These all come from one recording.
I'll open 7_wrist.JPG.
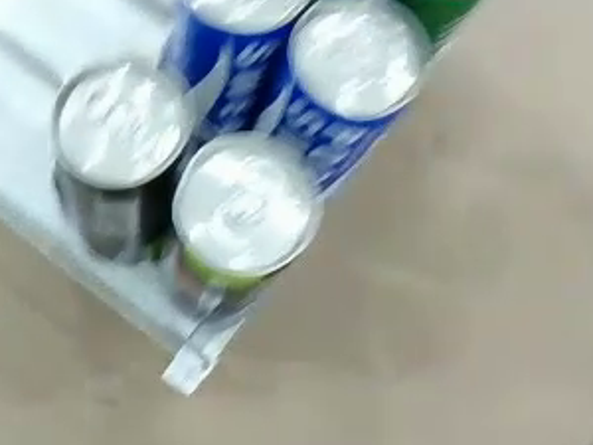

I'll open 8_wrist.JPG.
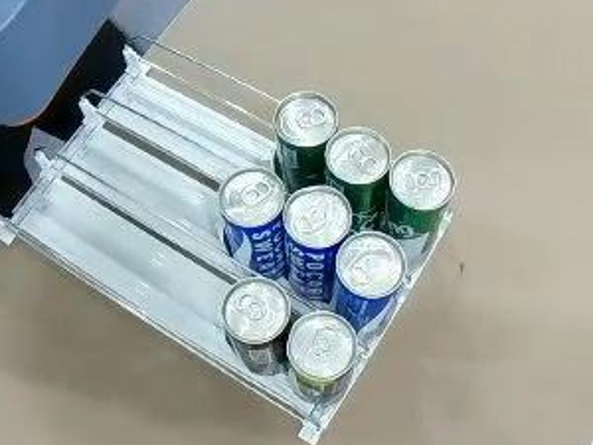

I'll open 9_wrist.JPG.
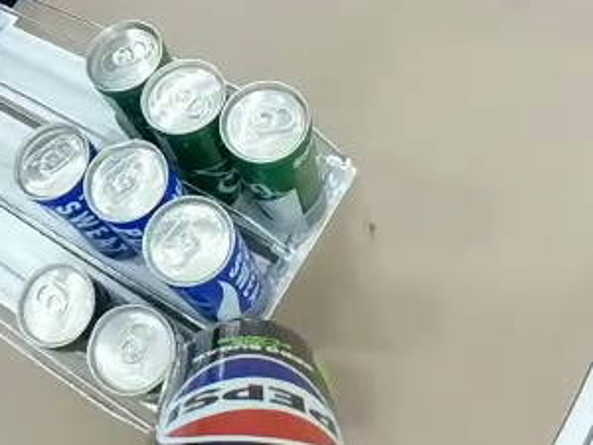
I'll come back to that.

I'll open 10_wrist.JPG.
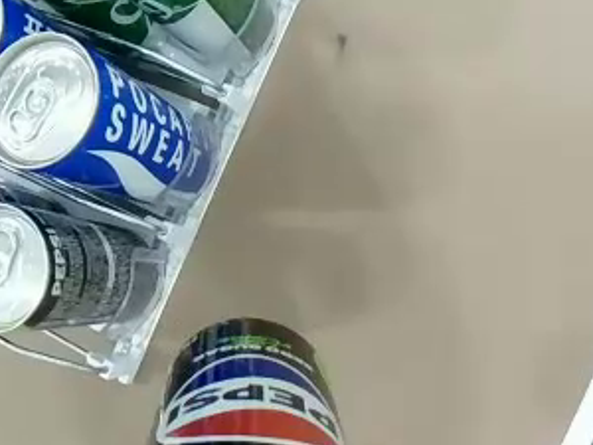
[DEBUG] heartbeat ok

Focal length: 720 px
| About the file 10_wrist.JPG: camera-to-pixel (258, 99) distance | 381 mm |
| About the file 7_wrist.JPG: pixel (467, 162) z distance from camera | 431 mm |
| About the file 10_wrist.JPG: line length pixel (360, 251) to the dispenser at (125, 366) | 139 mm |
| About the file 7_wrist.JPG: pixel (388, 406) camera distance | 377 mm |
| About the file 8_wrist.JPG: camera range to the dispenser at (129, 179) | 698 mm |
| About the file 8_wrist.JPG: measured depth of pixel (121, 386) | 619 mm |
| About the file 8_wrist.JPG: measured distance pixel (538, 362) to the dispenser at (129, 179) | 433 mm |
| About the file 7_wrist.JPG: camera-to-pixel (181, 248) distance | 259 mm |
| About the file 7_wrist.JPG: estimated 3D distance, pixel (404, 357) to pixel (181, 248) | 177 mm |
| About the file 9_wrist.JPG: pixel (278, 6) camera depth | 597 mm |
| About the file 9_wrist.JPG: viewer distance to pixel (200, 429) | 130 mm |
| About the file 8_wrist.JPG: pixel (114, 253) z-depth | 665 mm |
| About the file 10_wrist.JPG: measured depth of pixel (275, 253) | 371 mm |
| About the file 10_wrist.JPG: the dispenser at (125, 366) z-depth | 368 mm |
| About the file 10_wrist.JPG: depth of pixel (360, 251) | 363 mm |
